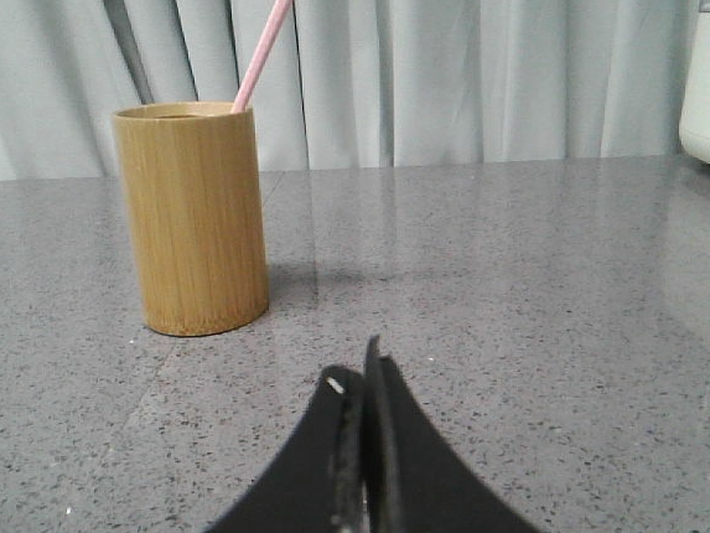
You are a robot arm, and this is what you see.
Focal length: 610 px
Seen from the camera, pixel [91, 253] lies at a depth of 522 mm.
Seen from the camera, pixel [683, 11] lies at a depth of 687 mm.
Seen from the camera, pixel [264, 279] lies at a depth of 394 mm.
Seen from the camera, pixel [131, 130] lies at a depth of 328 mm.
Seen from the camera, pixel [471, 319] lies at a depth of 375 mm.
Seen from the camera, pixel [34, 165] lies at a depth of 786 mm.
